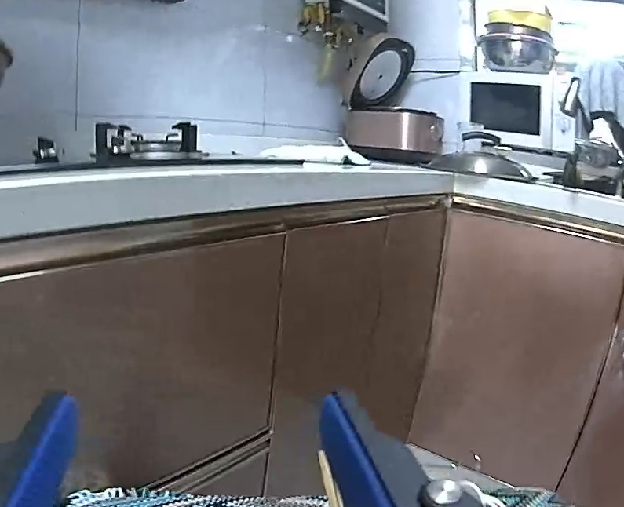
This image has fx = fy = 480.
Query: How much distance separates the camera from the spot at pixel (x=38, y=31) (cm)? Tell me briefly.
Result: Somewhere near 79.6 cm.
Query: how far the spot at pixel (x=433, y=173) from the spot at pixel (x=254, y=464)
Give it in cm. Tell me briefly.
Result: Looks like 65.9 cm.
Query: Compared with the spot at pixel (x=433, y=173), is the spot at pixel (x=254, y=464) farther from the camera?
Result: no
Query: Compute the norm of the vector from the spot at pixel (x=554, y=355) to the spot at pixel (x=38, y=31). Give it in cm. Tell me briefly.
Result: That's roughly 131.0 cm.
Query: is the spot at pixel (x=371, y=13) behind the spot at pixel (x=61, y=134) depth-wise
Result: yes
